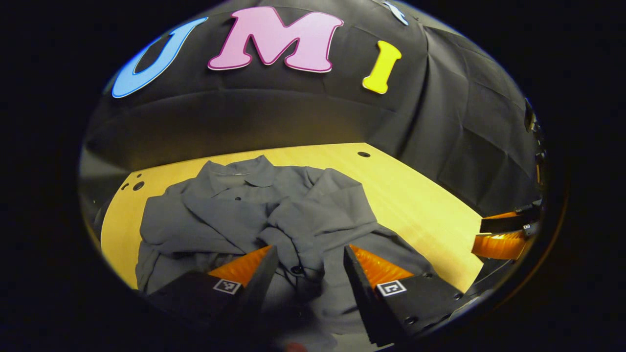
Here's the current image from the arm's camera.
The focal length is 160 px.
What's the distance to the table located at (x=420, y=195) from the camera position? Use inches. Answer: 15.5 in
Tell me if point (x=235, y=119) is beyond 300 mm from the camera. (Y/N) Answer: Y
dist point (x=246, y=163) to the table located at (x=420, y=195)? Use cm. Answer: 52.7 cm
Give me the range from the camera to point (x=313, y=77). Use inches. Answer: 14.9 in
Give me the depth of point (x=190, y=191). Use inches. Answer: 11.4 in
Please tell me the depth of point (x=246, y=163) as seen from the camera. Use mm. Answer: 409 mm
